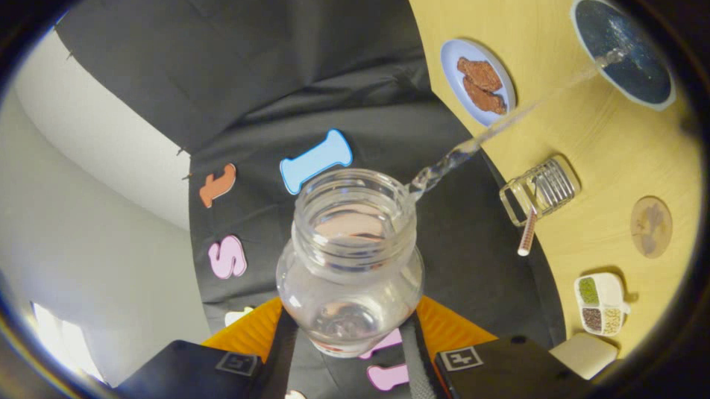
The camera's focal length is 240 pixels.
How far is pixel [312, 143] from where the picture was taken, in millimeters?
Approx. 938 millimeters
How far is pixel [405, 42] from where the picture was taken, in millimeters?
Approx. 759 millimeters
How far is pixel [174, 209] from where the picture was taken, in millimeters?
Approx. 1839 millimeters
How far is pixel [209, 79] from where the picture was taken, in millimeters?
Approx. 836 millimeters
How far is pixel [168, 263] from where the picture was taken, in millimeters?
Approx. 1603 millimeters
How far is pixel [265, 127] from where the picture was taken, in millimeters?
Approx. 1038 millimeters
